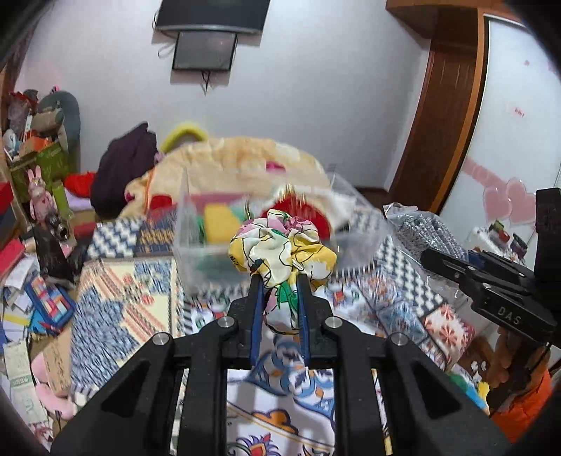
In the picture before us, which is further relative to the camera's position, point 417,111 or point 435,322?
point 417,111

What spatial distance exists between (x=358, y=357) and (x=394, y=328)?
0.22 meters

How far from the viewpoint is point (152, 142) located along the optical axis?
0.77 metres

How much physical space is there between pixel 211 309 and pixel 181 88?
4.956 ft

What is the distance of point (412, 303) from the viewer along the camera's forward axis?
25.4 centimetres

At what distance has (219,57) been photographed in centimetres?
103.4

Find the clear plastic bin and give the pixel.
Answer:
[196,245]

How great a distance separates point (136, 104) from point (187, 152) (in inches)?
35.05

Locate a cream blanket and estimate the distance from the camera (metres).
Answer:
(238, 158), 0.788 metres

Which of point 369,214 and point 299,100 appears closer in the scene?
point 369,214

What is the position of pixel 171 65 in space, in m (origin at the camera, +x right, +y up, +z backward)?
(-0.731, 1.078, -1.001)

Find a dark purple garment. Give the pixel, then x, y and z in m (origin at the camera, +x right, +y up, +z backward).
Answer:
(122, 168), at (-0.582, 0.213, -0.617)

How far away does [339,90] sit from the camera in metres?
1.50

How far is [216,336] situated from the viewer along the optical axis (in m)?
0.07

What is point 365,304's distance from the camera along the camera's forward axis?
0.24 meters

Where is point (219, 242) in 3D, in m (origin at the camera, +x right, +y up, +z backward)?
(-0.060, -0.015, -0.204)

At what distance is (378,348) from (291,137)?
1761 mm

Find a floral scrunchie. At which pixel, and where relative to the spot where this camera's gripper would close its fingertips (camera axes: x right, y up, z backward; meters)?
(280, 245), offset (0.000, 0.023, -0.005)

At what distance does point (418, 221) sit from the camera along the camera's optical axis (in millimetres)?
161

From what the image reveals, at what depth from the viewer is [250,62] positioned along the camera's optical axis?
1180 millimetres

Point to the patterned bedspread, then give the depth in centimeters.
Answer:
(116, 315), 16.8 centimeters

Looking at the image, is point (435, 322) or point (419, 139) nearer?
point (435, 322)
